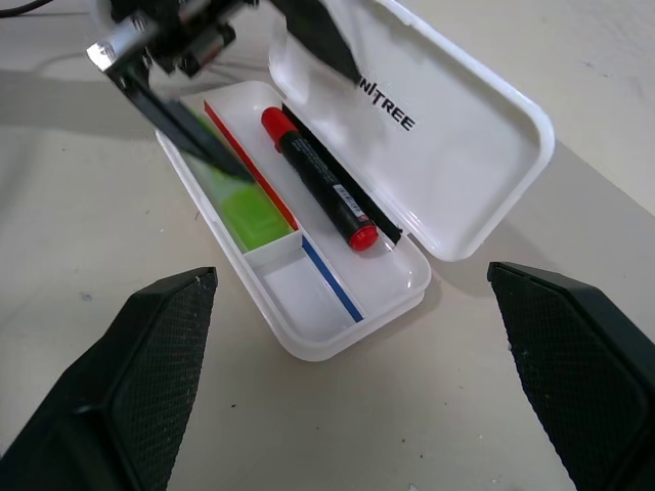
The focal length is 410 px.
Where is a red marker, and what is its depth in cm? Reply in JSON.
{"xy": [335, 199], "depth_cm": 22.7}
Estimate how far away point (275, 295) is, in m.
0.204
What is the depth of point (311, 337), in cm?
19.3
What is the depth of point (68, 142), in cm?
26.1
